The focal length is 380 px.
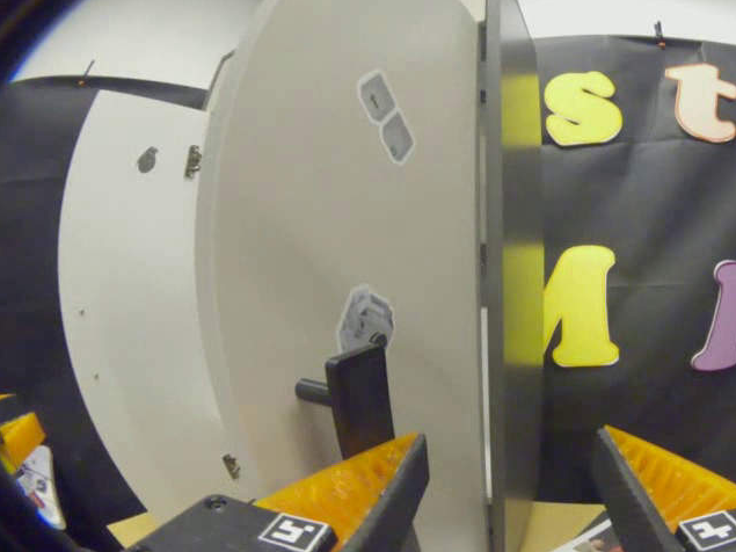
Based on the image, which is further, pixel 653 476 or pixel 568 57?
pixel 568 57

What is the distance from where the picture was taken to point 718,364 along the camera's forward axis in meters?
0.462

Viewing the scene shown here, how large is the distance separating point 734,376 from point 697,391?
93 mm

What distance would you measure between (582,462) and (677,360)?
34.2 cm

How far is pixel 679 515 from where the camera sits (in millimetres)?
49

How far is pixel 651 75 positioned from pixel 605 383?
30.88 inches

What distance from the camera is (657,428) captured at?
1.756 feet

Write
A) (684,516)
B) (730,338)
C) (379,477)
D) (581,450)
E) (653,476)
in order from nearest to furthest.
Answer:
(684,516)
(653,476)
(379,477)
(730,338)
(581,450)

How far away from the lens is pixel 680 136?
0.496 meters

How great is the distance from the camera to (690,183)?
493mm

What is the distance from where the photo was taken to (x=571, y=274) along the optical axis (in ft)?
2.068

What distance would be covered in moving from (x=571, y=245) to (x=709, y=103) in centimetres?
49.9

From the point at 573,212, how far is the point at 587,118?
0.244m

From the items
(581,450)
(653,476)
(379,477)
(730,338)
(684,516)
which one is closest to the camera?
(684,516)

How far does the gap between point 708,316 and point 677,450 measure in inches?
14.37

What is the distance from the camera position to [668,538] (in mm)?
42

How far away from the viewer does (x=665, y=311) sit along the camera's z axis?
20.86 inches

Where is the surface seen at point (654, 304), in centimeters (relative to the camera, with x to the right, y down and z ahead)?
(53.3, 5.8, 54.3)

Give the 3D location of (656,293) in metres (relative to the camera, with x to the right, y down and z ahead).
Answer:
(0.536, 0.035, 0.541)

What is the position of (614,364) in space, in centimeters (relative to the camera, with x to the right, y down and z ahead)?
(47.3, 20.2, 58.7)

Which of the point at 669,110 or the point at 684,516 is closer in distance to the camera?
the point at 684,516

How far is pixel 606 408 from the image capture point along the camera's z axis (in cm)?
59.5

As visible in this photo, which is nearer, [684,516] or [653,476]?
[684,516]
